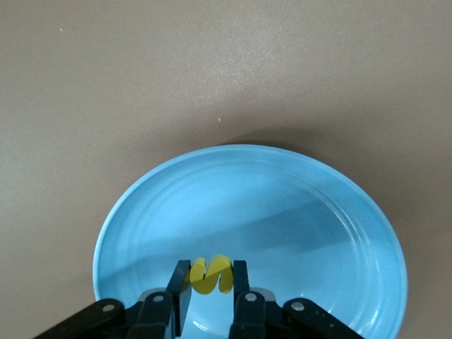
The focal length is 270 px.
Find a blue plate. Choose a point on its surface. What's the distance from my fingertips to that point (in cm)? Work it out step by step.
Where the fingertips would meet: at (211, 276), depth ≈ 16.4 cm
Blue plate: at (270, 207), depth ≈ 17.5 cm
Ahead = object depth - fingertip depth = 17.5 - 16.4 = 1.1 cm
Right of the fingertips ≈ 3.7 cm
Down from the fingertips ≈ -4.0 cm
Total distance = sqrt(ahead^2 + right^2 + down^2) = sqrt(1.1^2 + 3.7^2 + (-4.0)^2) = 5.6 cm
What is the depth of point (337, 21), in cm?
15.1
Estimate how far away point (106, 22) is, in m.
0.161
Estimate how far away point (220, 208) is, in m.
0.178
